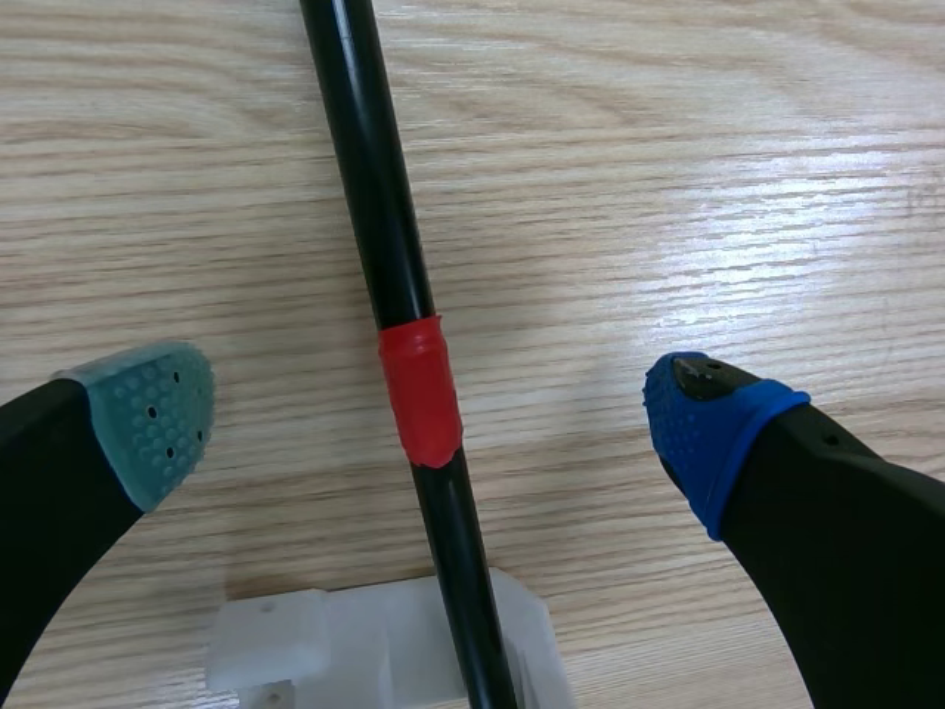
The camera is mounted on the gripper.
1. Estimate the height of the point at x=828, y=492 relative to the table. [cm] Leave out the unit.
8.6
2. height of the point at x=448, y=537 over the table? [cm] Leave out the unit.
3.5
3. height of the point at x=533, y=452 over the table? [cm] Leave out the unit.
0.0
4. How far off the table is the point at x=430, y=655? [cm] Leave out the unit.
2.0
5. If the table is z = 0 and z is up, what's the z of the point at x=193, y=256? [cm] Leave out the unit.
0.0
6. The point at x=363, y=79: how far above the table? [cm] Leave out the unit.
2.6
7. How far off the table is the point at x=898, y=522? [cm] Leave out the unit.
9.6
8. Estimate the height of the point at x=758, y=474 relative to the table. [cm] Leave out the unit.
7.3
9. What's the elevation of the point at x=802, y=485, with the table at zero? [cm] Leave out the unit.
8.2
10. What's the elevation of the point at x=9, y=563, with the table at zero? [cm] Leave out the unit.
6.4
